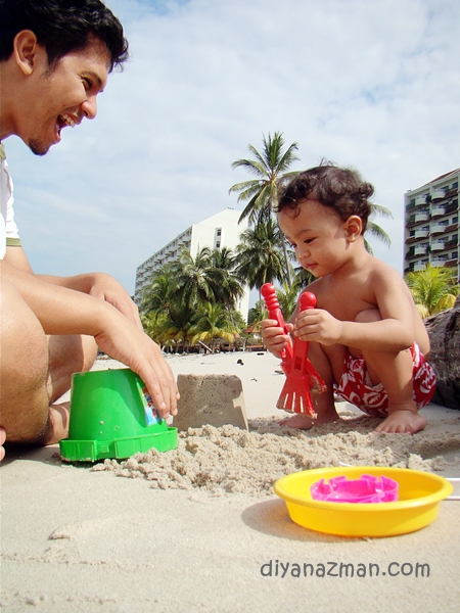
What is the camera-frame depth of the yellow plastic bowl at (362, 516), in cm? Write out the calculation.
Opposite edges: (273, 490), (452, 490)
Physical size across the line of sight ≈ 36.8 cm
Size in the image = 452 - 273 = 179 px
Focal length ≈ 480 px
Distance from the camera = focal length × physical size / size in the image = 480 × 36.8 / 179 = 98.7 cm
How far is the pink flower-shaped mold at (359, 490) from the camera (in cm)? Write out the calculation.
Opposite edges: (310, 488), (398, 488)
Physical size across the line of sight ≈ 22.5 cm
Size in the image = 398 - 310 = 88 px
Distance from the camera = focal length × physical size / size in the image = 480 × 22.5 / 88 = 122.7 cm
